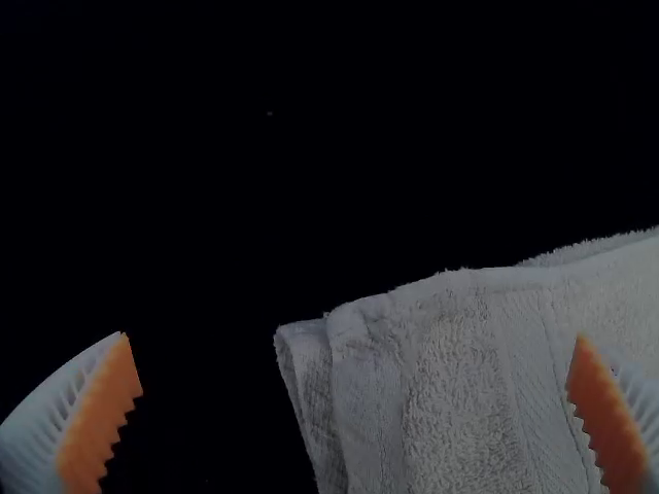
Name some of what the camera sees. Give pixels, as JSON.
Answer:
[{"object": "layered towel", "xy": [453, 382]}]

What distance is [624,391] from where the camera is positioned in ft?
0.301

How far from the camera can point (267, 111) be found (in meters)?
0.250
